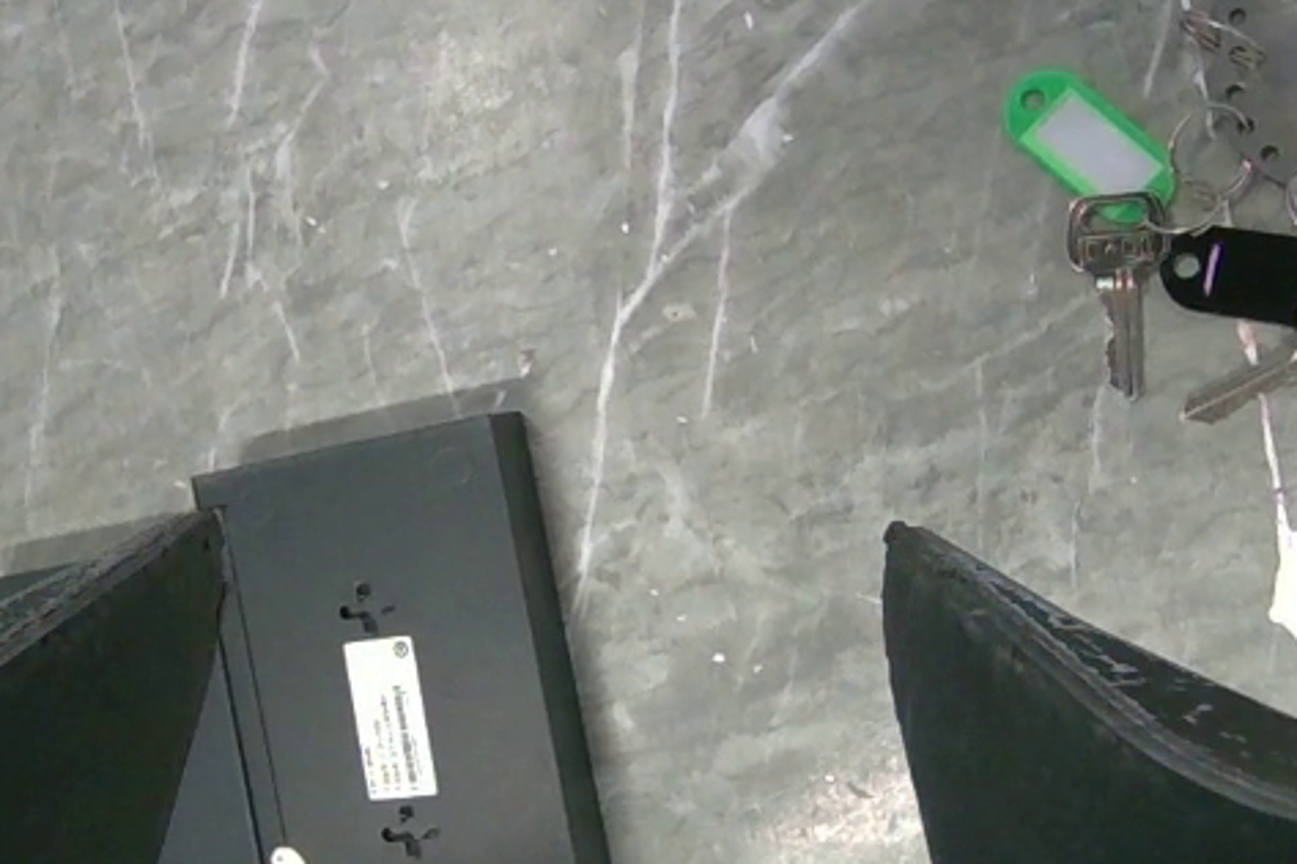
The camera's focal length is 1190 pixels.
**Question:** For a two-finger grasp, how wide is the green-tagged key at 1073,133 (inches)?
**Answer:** 0.9 in

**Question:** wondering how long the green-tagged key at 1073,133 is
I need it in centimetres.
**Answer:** 4.3 cm

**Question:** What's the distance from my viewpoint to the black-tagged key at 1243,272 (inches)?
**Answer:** 11.7 in

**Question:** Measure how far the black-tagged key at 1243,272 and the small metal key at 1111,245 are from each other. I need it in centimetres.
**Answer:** 3.2 cm

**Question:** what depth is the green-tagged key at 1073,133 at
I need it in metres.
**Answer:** 0.309 m

